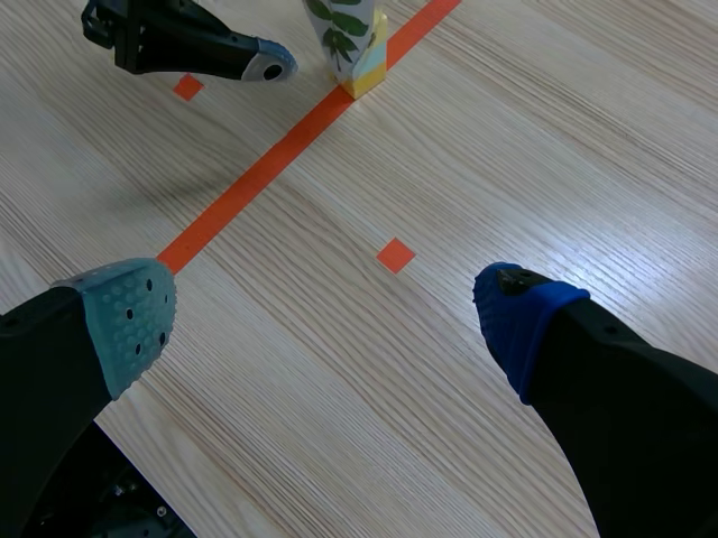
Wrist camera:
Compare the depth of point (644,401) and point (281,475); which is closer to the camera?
Point (644,401) is the nearer one.
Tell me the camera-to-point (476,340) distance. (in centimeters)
28.7 centimetres.
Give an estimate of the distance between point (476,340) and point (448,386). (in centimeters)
Roughly 3.5 centimetres.
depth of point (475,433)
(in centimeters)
That's 27.0 centimetres.
